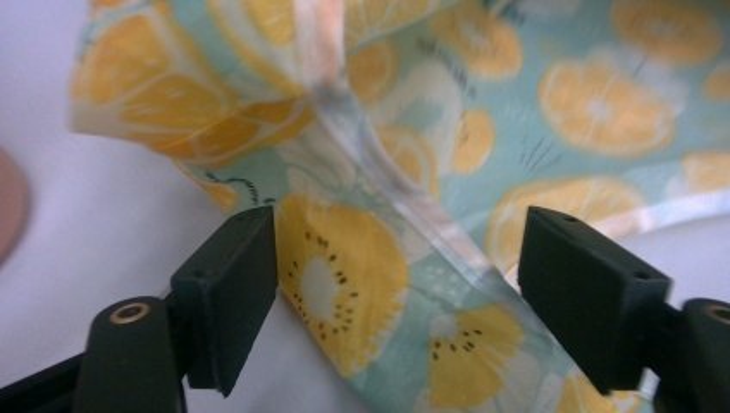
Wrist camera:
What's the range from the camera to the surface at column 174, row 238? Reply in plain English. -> I'd estimate 4.4 in.
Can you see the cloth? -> yes
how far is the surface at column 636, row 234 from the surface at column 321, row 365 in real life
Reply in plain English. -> That's roughly 4.0 in.
